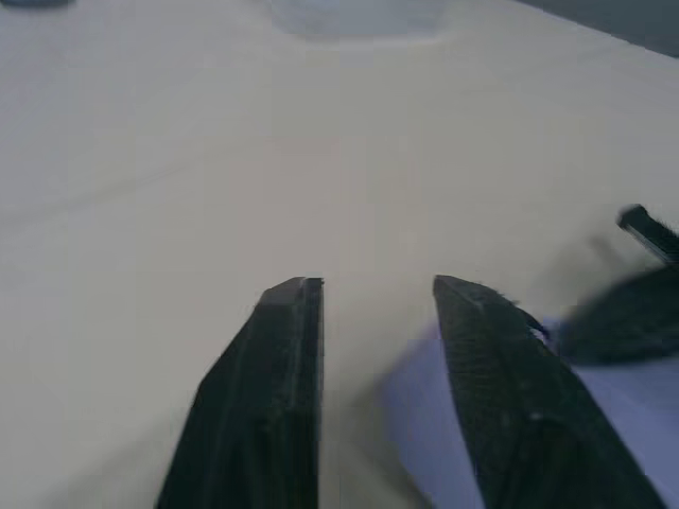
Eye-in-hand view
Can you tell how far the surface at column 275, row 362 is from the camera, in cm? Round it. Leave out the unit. 6
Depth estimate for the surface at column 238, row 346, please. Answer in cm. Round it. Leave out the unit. 7
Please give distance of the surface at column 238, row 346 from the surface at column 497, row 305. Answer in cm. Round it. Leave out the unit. 5
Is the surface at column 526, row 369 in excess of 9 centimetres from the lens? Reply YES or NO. NO
